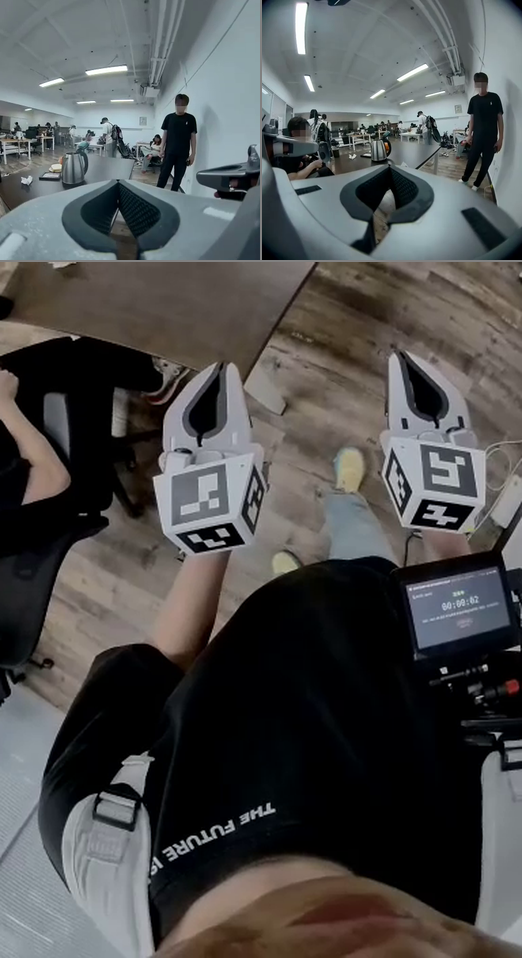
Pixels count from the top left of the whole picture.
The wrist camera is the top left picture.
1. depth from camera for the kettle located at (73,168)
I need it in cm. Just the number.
48.4
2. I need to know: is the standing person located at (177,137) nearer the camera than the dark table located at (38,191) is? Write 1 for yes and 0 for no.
0
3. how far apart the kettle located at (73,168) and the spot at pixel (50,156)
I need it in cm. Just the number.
390.3
